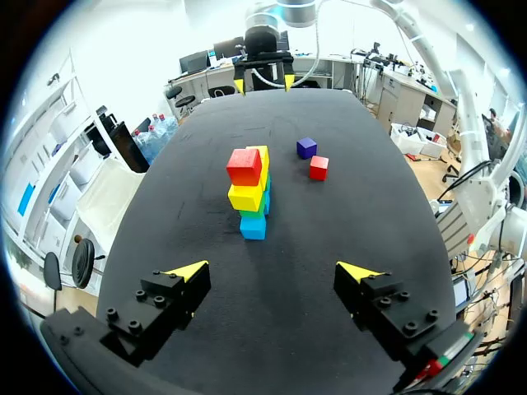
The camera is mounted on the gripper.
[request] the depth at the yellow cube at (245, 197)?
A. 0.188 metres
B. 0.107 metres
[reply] A.
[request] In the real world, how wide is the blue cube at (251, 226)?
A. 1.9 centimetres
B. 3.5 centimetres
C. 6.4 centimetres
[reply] B.
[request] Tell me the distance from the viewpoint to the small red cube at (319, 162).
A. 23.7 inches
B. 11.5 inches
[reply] B.
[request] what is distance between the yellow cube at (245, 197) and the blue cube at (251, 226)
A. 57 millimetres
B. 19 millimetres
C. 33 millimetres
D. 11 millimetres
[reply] A.
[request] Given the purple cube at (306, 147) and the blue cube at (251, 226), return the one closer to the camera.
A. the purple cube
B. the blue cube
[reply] B.
